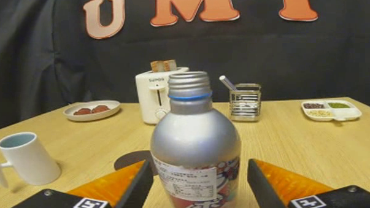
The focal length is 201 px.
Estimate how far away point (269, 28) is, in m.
0.763
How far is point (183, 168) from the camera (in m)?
0.143
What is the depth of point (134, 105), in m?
0.811
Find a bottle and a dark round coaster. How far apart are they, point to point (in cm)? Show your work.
Bottle: at (196, 151), depth ≈ 13.9 cm
Dark round coaster: at (131, 158), depth ≈ 36.1 cm
Difference in the image plane ≈ 15.6 cm
Depth difference = 36.1 − 13.9 = 22.2 cm
Total distance = √(difference in the image plane² + depth difference²) = √(15.6² + 22.2²) = 27.1 cm
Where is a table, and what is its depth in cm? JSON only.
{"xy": [347, 155], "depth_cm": 27.5}
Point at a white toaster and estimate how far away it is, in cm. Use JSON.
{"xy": [155, 96], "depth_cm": 53.3}
